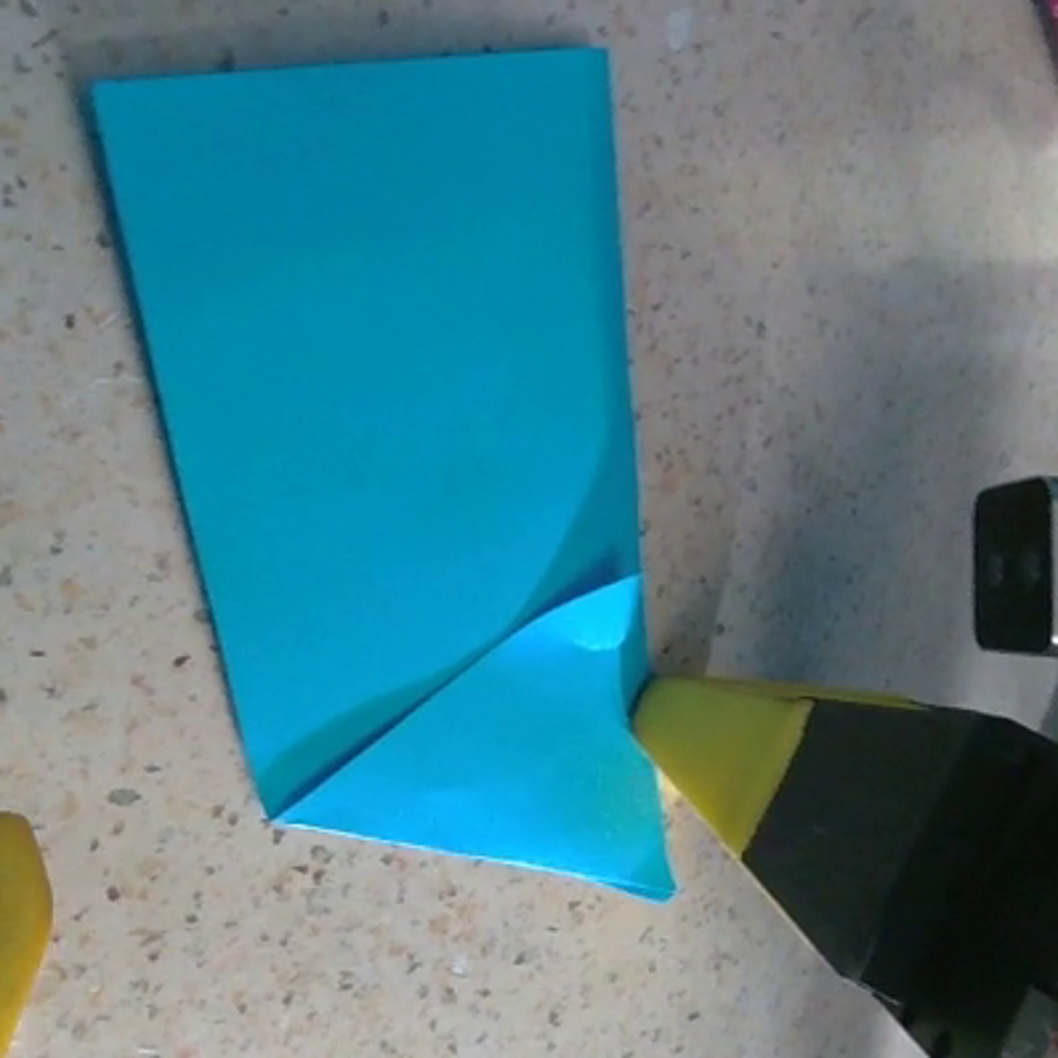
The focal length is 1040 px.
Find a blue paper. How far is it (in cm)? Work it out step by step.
Pixel: (373, 248)
Edge pixels: (349, 64), (409, 843)
Size in the image = √((409 - 349)² + (843 - 64)²) = 781 px
Actual size ≈ 13.1 cm
Depth = focal length × actual size / size in the image = 1040 × 13.1 / 781 = 17.4 cm
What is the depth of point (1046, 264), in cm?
40.4
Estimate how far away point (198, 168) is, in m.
0.136
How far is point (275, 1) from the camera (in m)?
0.142
